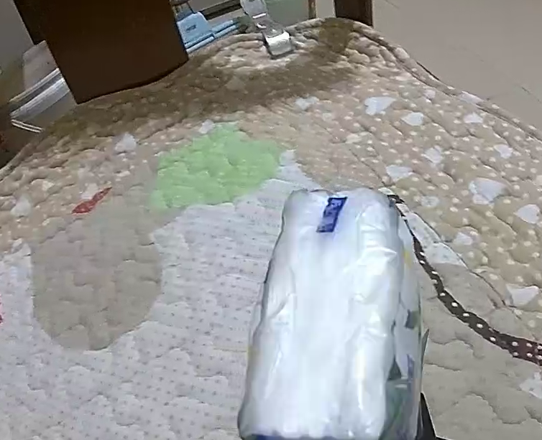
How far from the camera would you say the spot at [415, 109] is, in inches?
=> 10.3
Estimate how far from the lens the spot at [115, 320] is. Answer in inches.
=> 8.5
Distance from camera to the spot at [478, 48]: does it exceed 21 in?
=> yes
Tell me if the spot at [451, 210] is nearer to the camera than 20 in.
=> yes
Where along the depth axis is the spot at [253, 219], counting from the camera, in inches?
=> 9.3
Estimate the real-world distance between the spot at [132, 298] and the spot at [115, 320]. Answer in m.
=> 0.014
